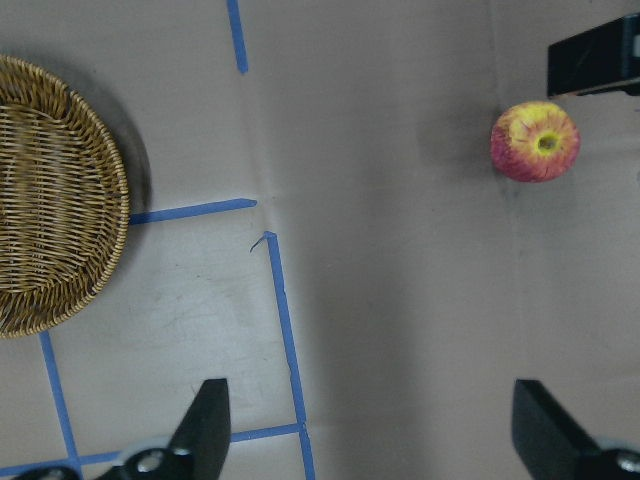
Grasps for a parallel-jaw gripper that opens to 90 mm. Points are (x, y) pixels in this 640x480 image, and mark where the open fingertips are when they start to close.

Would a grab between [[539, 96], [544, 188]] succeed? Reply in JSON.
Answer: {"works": true}

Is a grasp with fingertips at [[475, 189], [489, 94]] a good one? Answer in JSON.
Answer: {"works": false, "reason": "slips"}

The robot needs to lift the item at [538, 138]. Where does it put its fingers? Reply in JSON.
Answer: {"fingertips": [[523, 92], [532, 193]]}

